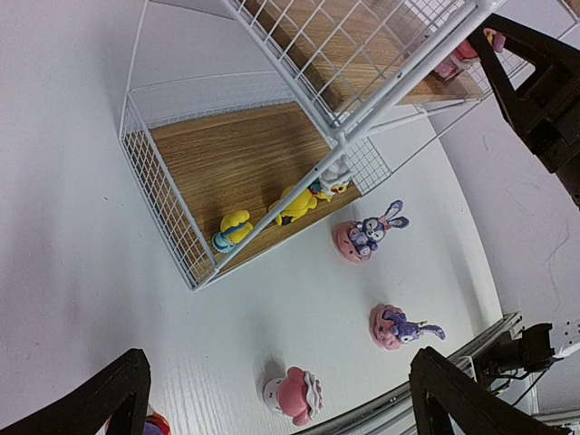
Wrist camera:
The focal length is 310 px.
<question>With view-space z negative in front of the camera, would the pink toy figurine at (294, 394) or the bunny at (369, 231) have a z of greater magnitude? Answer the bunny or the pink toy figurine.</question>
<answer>the bunny</answer>
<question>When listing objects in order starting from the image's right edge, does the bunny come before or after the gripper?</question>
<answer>before</answer>
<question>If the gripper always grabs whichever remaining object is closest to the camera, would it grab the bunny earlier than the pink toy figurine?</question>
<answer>no</answer>
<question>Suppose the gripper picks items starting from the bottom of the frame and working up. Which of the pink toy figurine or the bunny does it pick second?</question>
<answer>the bunny</answer>
